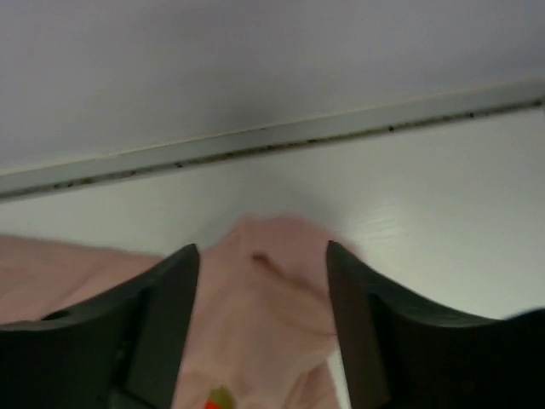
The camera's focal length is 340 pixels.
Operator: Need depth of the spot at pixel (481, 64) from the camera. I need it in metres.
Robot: 0.319
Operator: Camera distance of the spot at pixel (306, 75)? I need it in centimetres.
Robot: 30.6
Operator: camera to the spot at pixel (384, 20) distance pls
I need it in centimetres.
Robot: 25.0
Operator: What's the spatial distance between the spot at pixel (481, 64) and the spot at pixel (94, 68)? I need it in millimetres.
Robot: 347
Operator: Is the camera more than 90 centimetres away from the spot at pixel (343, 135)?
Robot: No
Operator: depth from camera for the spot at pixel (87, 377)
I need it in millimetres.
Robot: 63
